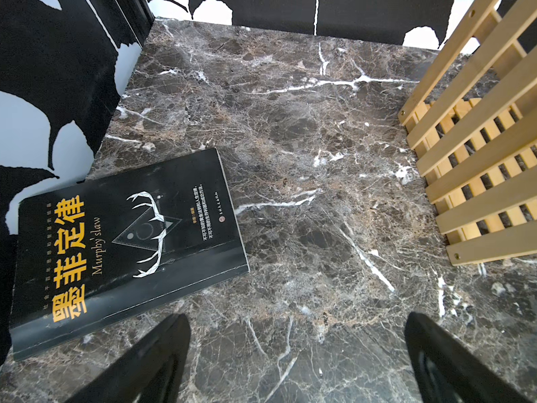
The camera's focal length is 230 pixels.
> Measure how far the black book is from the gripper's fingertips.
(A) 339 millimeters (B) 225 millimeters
(B) 225 millimeters
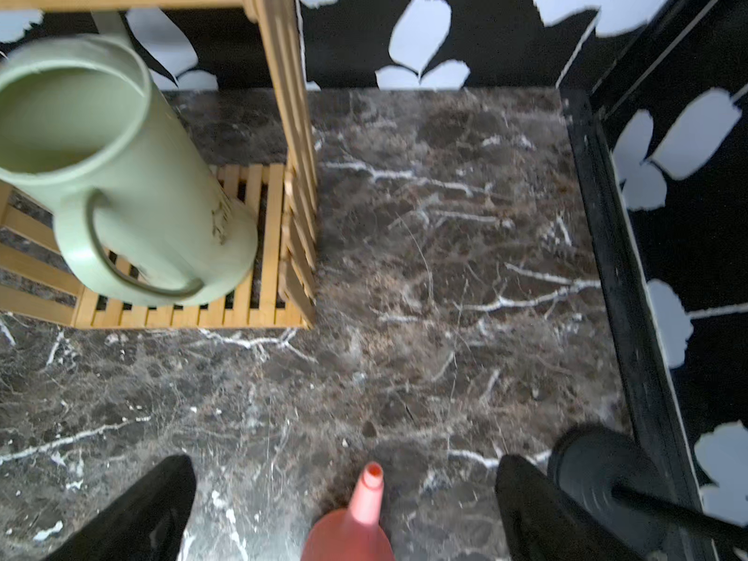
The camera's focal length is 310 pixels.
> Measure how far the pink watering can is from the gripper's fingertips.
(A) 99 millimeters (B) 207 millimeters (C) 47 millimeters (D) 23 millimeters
(B) 207 millimeters
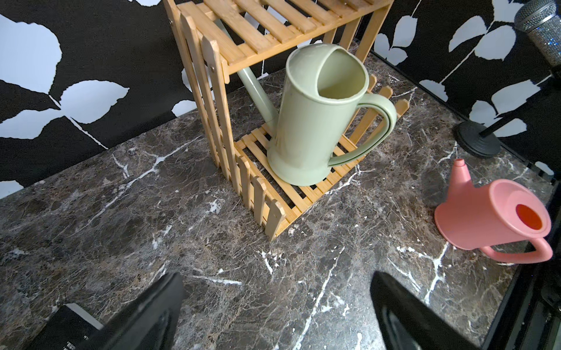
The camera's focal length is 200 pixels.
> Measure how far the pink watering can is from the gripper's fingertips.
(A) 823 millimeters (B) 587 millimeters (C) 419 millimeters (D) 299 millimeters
(C) 419 millimeters
